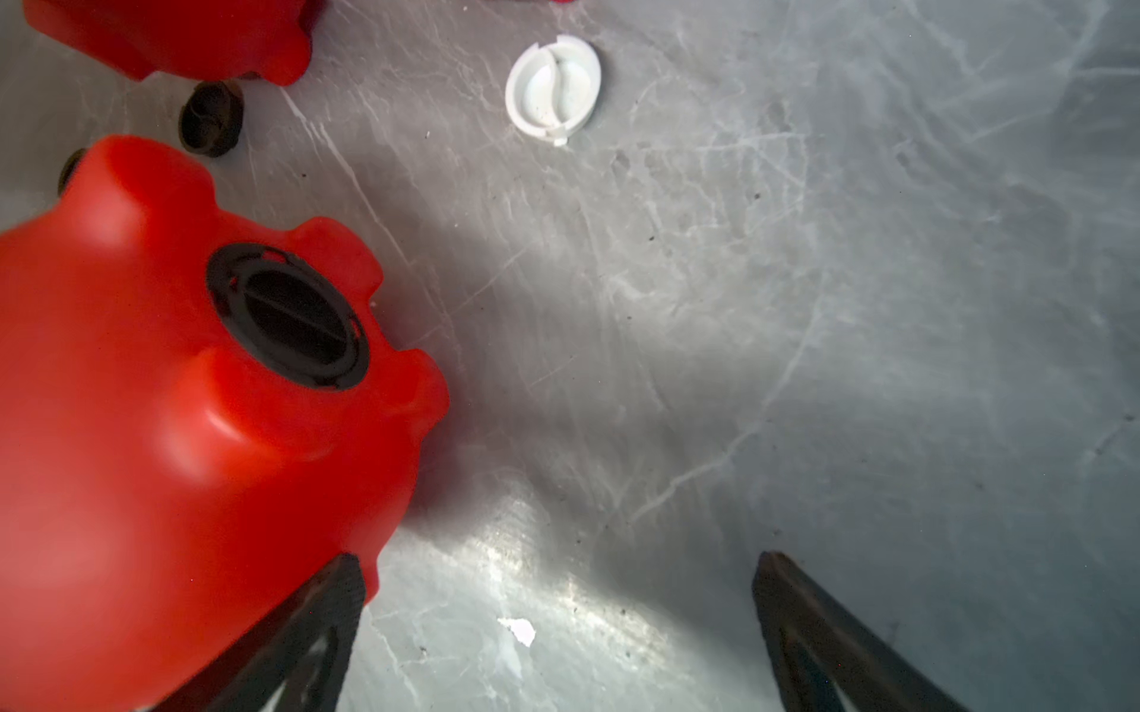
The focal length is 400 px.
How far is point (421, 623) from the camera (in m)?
0.15
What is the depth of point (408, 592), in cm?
15.0
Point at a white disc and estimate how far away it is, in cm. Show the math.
Pixel: (553, 86)
Edge pixels: (535, 138), (572, 36)
Span in the image = √((572 - 535)² + (138 - 36)²) = 109 px
Real span ≈ 3.7 cm
Distance = focal length × real span / span in the image = 400 × 3.7 / 109 = 13.6 cm
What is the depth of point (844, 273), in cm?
12.1
